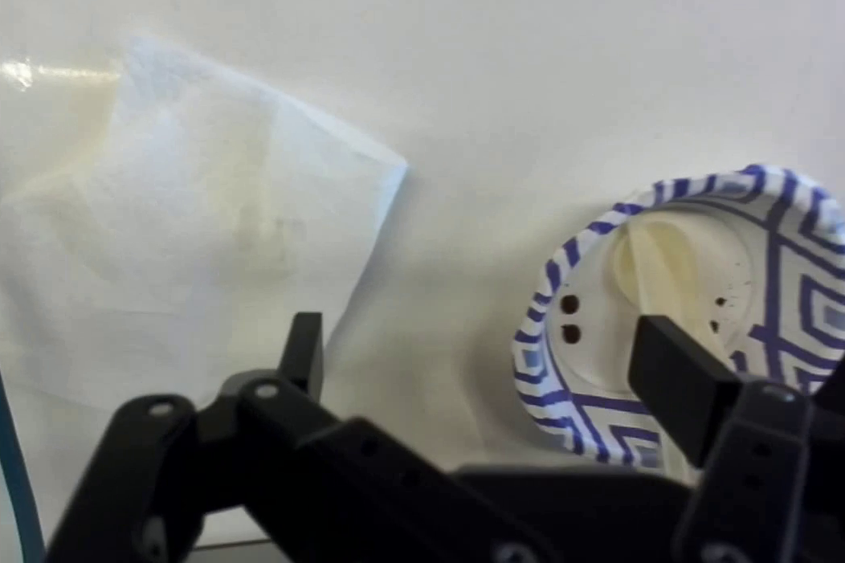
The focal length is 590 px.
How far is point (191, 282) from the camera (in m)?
0.28
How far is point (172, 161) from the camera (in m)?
0.25
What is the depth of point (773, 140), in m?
0.26
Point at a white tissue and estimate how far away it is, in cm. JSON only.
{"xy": [165, 248], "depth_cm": 26.7}
